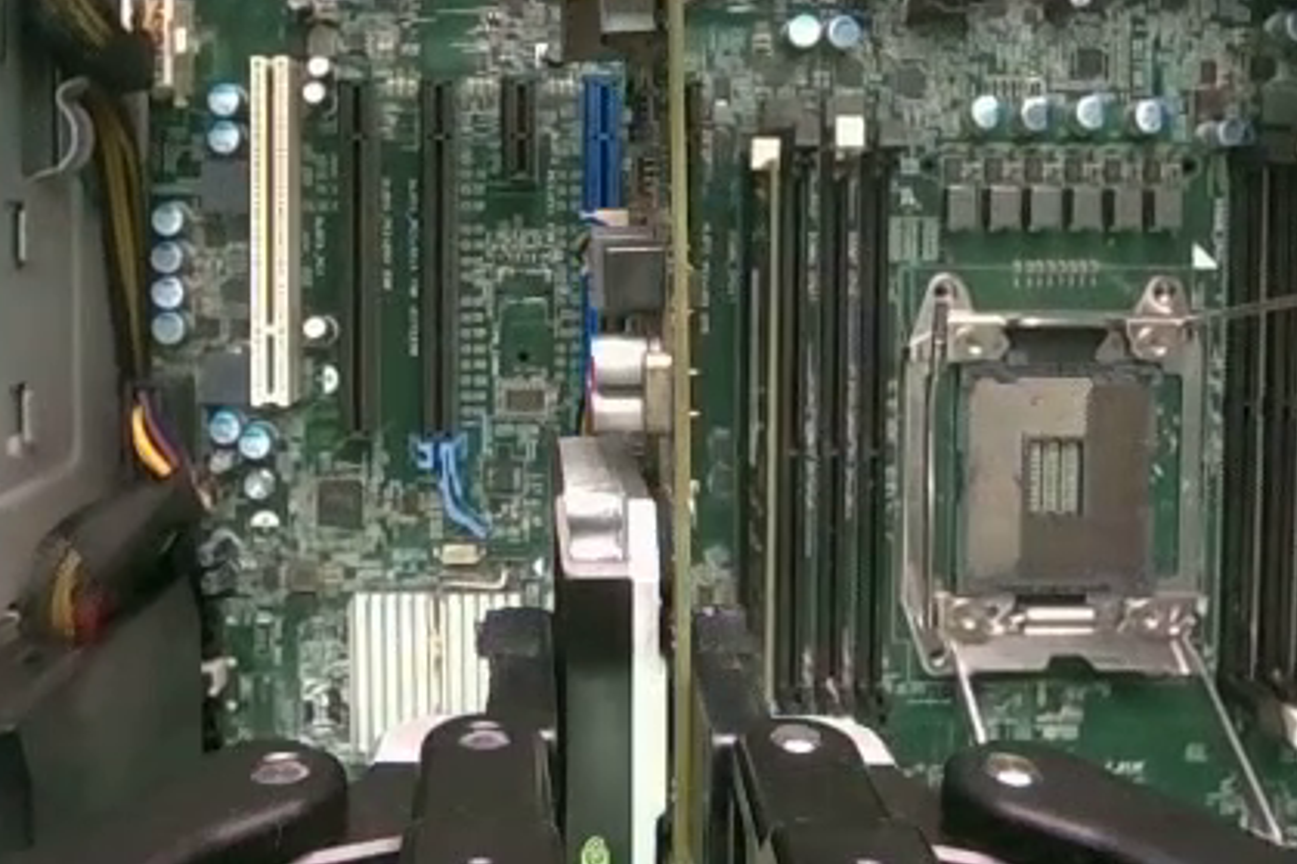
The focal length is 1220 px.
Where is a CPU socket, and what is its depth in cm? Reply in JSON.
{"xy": [1044, 475], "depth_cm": 31.2}
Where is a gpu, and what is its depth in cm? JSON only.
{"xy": [617, 754], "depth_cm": 13.0}
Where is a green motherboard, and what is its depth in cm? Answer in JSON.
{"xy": [394, 661], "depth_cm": 30.9}
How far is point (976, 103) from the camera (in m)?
0.303
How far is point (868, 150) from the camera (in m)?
0.302
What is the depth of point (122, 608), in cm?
26.1
